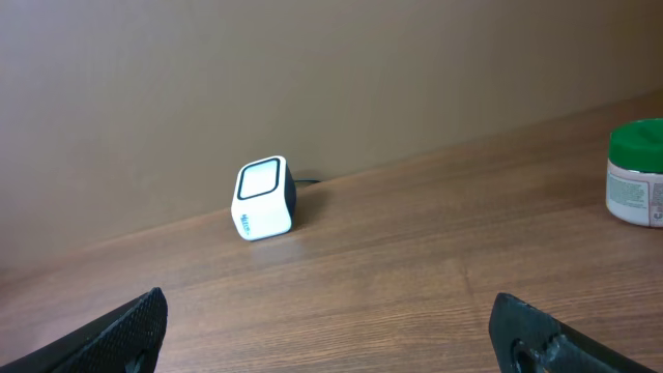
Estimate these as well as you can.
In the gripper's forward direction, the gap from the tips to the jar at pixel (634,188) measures 20.7 cm.
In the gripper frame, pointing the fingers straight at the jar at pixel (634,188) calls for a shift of 27.9 cm right and 5.7 cm down.
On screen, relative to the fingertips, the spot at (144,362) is lower.
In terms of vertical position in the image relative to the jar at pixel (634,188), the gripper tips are further down.
